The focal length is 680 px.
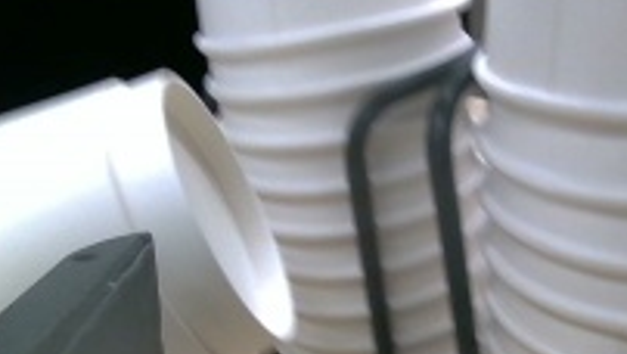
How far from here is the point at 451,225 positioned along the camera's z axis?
6.68 inches

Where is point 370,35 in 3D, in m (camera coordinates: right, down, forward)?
(0.016, -0.038, 0.183)

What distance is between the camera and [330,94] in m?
0.187

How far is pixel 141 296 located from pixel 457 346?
113 mm

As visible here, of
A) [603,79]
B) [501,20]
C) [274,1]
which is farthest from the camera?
[274,1]

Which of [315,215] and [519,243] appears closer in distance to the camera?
[519,243]

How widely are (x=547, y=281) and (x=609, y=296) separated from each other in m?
0.014

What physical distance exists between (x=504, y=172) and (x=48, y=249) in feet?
0.319

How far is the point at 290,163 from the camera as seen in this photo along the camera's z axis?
201 mm

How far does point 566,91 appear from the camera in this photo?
0.130 m

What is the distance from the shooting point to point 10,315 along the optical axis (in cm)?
7.6

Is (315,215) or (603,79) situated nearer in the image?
(603,79)

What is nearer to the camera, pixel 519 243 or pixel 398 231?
pixel 519 243

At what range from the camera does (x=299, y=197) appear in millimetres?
202

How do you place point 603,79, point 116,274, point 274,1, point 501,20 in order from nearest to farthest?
point 116,274 → point 603,79 → point 501,20 → point 274,1

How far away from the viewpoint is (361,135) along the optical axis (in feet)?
0.598

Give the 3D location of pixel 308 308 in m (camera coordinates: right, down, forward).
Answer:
(-0.001, 0.044, 0.221)

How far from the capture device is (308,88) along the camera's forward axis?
0.187m

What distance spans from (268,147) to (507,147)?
0.251 feet

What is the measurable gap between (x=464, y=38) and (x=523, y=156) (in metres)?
0.066

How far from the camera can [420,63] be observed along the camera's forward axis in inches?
7.45

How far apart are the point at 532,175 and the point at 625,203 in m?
0.021

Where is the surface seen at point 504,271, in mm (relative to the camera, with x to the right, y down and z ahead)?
(46, 23, 158)
